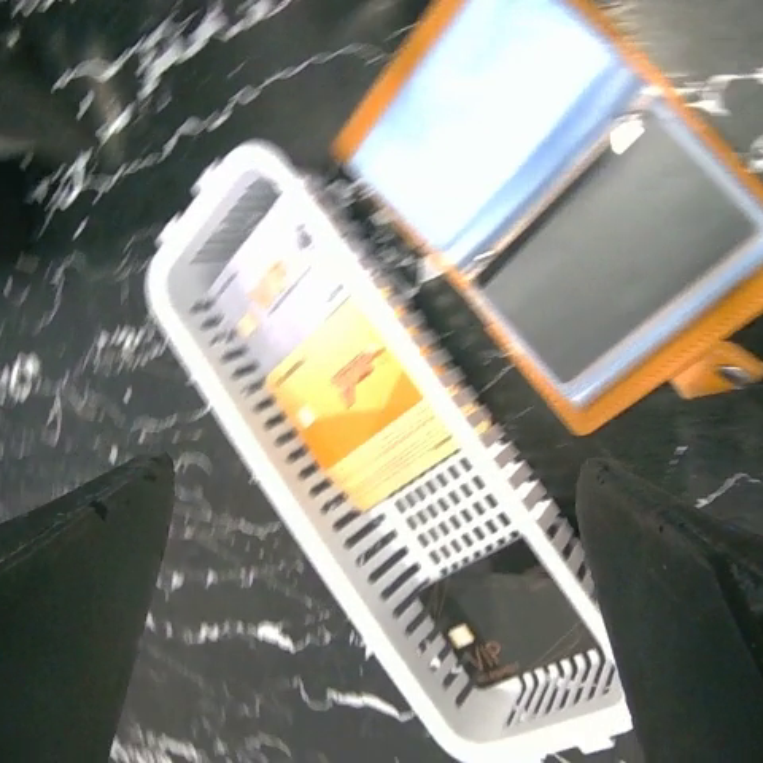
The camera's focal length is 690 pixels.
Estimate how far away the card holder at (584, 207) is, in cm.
23.7
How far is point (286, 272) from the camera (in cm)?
31.2
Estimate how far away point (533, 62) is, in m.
0.236
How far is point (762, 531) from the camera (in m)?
0.250
